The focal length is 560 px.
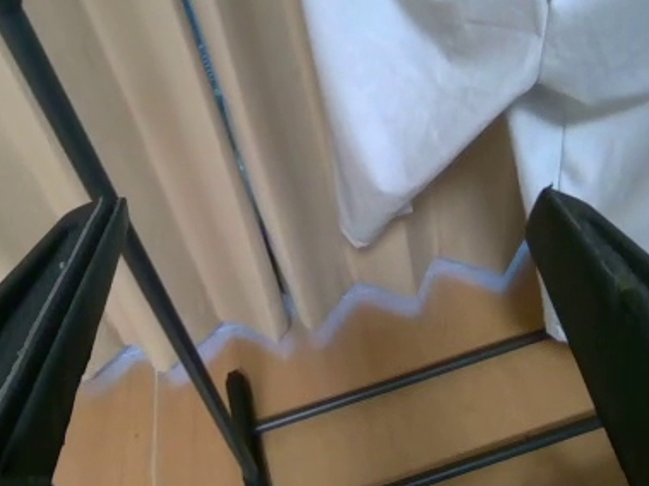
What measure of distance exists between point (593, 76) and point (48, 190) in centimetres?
64.6

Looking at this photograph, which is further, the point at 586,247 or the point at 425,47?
the point at 425,47

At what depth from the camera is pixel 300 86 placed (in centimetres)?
73.3

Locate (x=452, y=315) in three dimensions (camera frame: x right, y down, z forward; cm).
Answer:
(22.1, 12.7, 100.3)

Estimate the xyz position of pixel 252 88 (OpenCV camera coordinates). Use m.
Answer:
(-0.092, -0.194, 0.693)

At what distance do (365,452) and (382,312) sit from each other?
0.866ft

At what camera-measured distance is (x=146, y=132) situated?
75.2cm

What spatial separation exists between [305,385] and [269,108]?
18.91 inches

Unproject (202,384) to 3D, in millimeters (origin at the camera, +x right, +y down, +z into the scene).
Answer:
(-144, 165, 648)

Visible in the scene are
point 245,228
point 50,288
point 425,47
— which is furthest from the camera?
point 245,228

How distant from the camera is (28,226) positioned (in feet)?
2.602

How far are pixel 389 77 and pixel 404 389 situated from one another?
0.535 meters

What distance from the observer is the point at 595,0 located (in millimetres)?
396

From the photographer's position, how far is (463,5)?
461 millimetres

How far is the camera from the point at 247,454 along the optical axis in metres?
0.778

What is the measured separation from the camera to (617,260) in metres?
0.134

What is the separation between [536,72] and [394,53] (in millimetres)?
148

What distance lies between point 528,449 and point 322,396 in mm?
319

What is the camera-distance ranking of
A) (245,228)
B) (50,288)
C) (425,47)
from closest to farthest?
(50,288)
(425,47)
(245,228)

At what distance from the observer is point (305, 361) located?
0.991 metres

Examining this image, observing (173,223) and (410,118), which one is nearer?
(410,118)

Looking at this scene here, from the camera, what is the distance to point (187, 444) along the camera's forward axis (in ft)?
3.010

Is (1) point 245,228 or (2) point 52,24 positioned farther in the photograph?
(1) point 245,228
